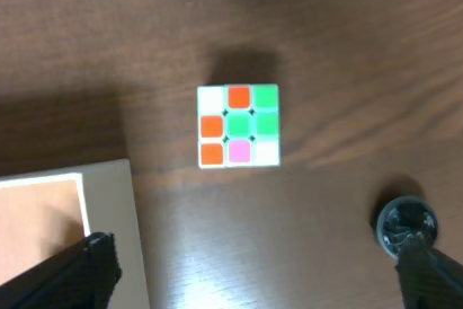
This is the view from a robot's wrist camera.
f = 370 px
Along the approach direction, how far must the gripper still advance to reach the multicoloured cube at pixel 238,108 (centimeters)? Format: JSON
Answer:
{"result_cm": 16.3}
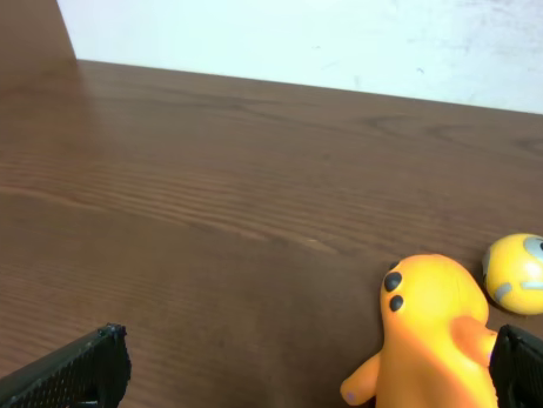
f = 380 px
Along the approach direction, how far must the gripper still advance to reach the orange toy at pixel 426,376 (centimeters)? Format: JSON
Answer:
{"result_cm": 6.2}
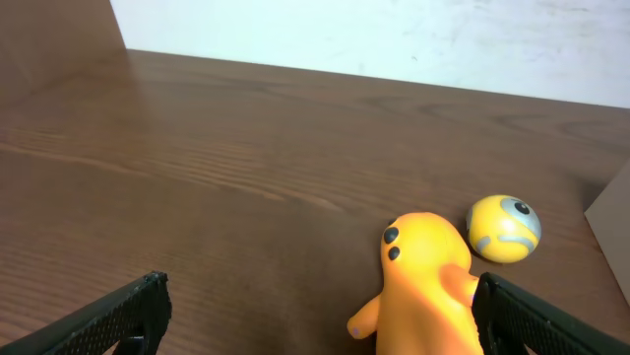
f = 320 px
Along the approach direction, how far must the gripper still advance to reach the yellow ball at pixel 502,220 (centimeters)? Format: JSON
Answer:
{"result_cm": 14.3}
